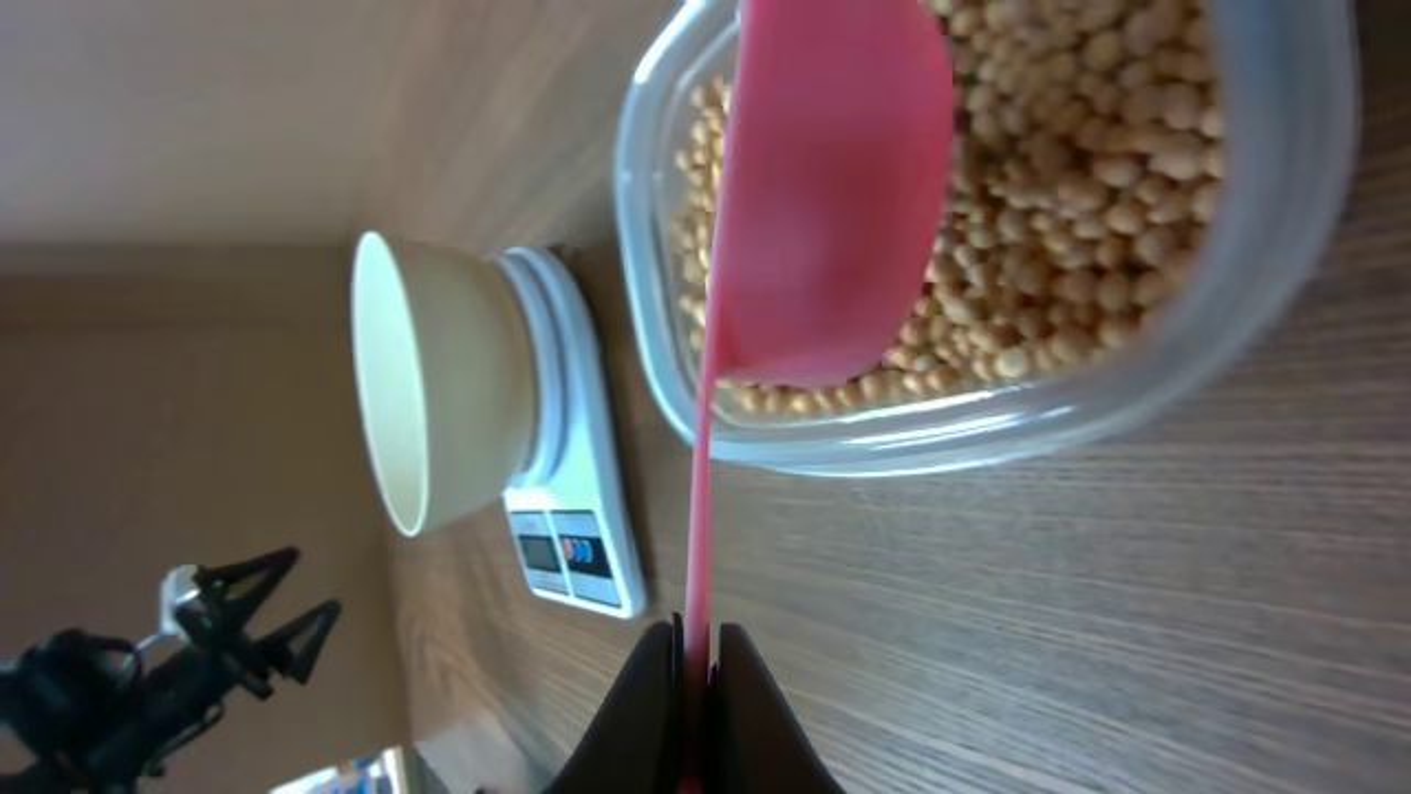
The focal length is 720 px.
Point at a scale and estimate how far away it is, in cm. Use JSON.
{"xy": [565, 508], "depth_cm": 41.2}
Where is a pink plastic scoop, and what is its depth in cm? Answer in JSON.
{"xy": [841, 100], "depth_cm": 10.4}
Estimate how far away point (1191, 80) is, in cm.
11.8
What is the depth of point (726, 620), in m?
0.327
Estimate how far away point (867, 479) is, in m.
0.244
